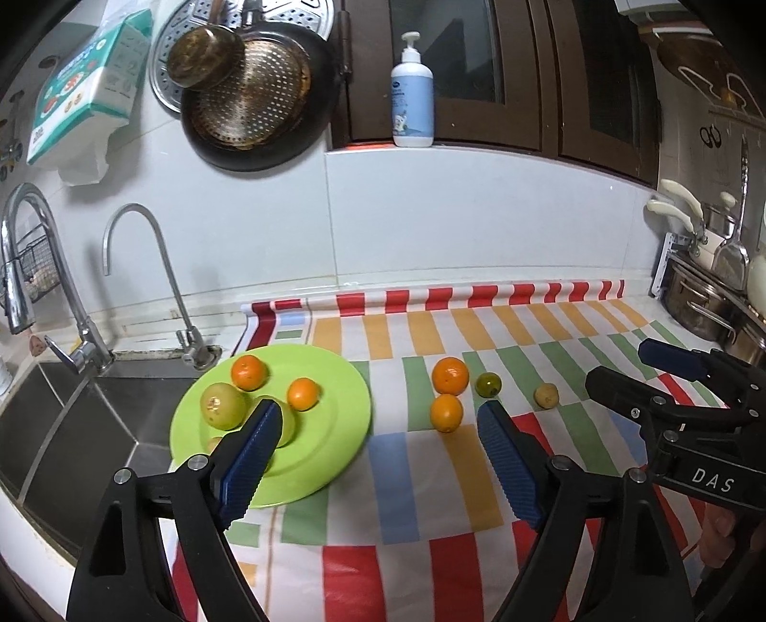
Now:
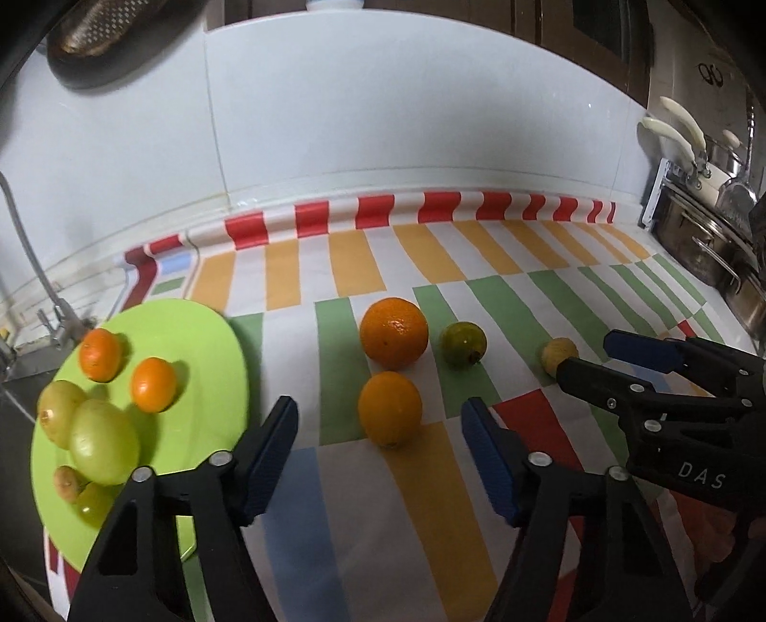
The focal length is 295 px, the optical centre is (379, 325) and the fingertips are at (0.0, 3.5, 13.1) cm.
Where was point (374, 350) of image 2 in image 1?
[439, 384]
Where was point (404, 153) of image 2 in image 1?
[461, 257]
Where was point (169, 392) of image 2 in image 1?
[314, 400]
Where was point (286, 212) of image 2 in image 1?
[380, 295]
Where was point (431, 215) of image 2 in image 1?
[476, 302]
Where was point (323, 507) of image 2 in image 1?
[408, 461]
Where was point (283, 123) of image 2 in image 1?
[380, 232]
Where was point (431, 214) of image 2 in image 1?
[477, 301]
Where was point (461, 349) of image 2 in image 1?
[486, 387]
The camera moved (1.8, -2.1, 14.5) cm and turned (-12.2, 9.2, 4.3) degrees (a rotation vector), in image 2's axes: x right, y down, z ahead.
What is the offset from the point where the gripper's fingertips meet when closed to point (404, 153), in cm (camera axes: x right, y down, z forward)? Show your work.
In image 1: (461, 257)
Lens distortion: too large to triangulate
Depth by eye ≈ 27.9 cm
Right of the camera ≈ 2.7 cm
Down from the camera ≈ -18.6 cm
From the fingertips = (right, down, depth) - fingertips = (2.7, -18.6, 27.9) - (0.0, 3.5, 13.1) = (2.7, -22.1, 14.8) cm
Would closing now pinch that exact spot? no
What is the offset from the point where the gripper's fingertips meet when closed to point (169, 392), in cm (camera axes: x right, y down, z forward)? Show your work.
In image 1: (314, 400)
Lens distortion: too large to triangulate
Depth by eye ≈ 14.3 cm
Right of the camera ≈ -12.8 cm
Down from the camera ≈ 4.1 cm
From the fingertips = (right, down, depth) - fingertips = (-12.8, 4.1, 14.3) - (0.0, 3.5, 13.1) = (-12.8, 0.6, 1.2) cm
Would closing now pinch that exact spot? no
